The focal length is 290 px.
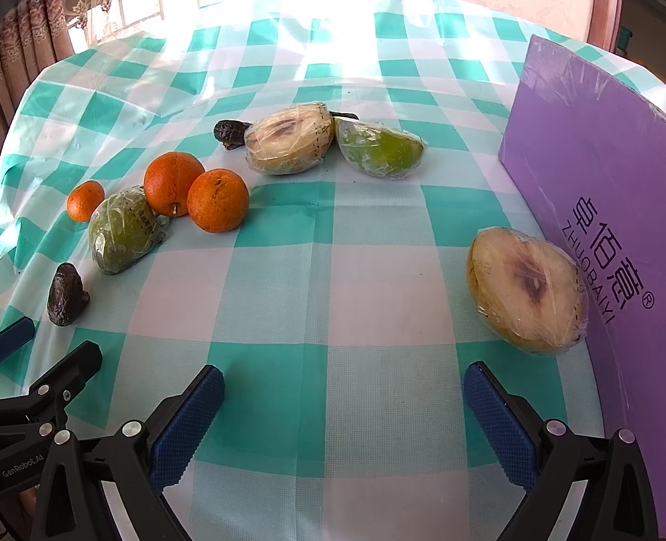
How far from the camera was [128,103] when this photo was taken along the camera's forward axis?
0.948 ft

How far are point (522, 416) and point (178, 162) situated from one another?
0.675 ft

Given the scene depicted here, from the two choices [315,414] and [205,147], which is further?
[205,147]

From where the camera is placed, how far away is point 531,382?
10.3 centimetres

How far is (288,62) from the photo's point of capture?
0.384 metres

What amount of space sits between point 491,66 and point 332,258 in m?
0.451

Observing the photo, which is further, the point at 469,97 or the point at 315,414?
the point at 469,97

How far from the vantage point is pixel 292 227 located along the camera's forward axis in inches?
6.50

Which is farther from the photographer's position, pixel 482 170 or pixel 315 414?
pixel 482 170

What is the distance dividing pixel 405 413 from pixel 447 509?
0.046m

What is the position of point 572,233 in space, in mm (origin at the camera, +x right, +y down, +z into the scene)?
(129, -23, 117)

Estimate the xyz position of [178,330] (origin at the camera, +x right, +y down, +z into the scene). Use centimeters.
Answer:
(-7.9, 2.9, 13.0)

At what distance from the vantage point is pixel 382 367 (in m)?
0.115

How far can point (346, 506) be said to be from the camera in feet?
0.266

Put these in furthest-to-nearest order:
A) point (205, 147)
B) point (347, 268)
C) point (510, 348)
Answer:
point (205, 147) → point (347, 268) → point (510, 348)

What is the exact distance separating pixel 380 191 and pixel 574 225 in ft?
0.400

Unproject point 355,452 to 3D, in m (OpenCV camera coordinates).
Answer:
(0.008, 0.069, 0.094)

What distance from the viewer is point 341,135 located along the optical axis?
0.167 meters

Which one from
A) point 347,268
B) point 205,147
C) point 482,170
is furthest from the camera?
point 205,147

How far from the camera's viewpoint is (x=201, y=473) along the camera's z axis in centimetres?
8.9

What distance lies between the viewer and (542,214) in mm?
151

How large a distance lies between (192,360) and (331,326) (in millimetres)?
68

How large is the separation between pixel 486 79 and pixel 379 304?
1.411ft
